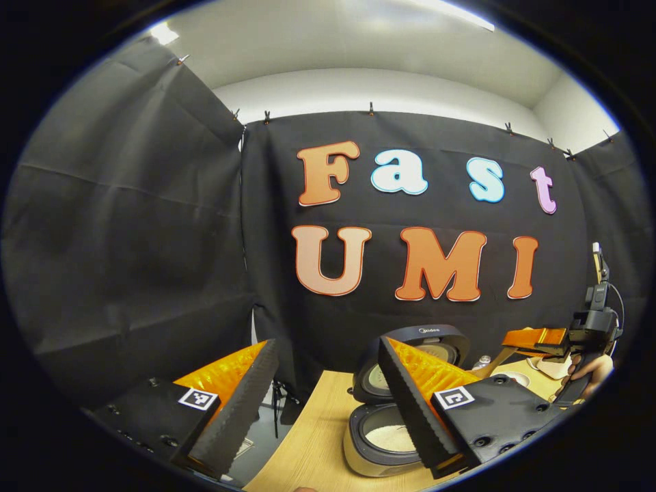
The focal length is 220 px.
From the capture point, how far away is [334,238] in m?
0.862

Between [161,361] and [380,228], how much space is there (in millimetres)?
892

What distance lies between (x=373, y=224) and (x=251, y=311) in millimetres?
689

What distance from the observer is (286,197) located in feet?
3.032

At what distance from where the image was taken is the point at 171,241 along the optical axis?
534 millimetres

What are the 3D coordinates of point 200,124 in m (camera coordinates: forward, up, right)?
(0.625, 0.547, -0.497)

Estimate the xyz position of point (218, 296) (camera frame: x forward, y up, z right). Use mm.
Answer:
(722, -215, -409)

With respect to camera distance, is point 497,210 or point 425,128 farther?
point 425,128

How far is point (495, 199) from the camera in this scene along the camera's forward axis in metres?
0.714

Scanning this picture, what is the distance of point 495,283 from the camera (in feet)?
2.279

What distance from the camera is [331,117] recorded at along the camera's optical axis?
0.903 meters

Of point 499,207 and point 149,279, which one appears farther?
point 499,207

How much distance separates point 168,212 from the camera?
52.4 centimetres

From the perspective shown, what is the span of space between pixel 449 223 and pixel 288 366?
1.073 meters

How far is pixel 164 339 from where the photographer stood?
422 millimetres

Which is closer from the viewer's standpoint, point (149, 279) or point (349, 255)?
point (149, 279)

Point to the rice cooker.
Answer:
(378, 438)

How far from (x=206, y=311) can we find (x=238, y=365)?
2.129ft
